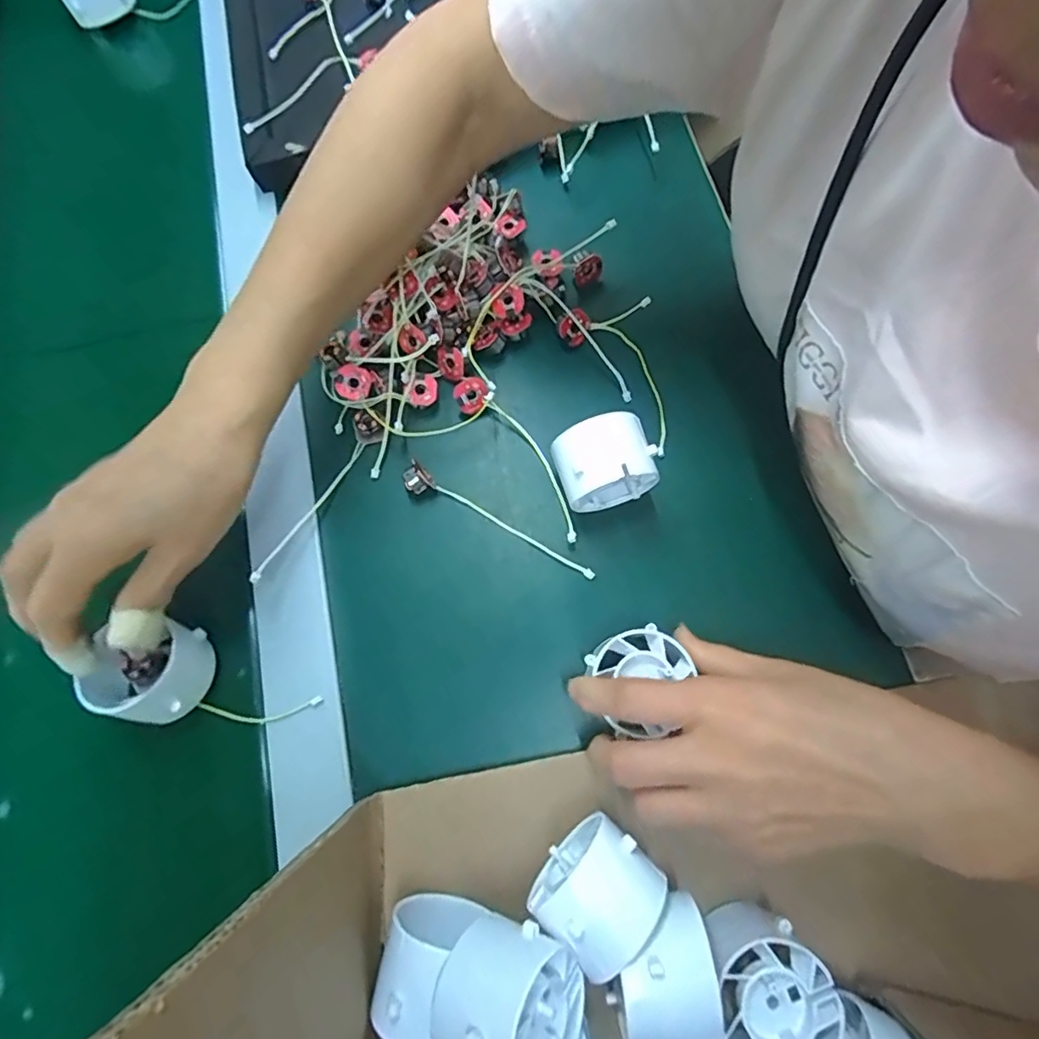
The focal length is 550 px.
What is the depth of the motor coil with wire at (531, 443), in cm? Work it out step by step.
Edge pixels: (456, 392), (576, 541)
Actual size ≈ 11.0 cm
Size in pixels = √((576 − 456)² + (541 − 392)²) = 191 px
Depth = focal length × actual size ÷ size in pixels = 550 × 11.0 ÷ 191 = 31.7 cm
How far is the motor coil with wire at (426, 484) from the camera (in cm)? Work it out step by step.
Edge pixels: (407, 467), (591, 580)
Actual size ≈ 12.0 cm
Size in pixels = √((591 − 407)² + (580 − 467)²) = 216 px
Depth = focal length × actual size ÷ size in pixels = 550 × 12.0 ÷ 216 = 30.6 cm
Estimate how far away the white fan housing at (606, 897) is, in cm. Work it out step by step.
Edge pixels: (552, 847), (644, 948)
Actual size ≈ 5.6 cm
Size in pixels = √((644 − 552)² + (948 − 847)²) = 137 px
Depth = focal length × actual size ÷ size in pixels = 550 × 5.6 ÷ 137 = 22.5 cm
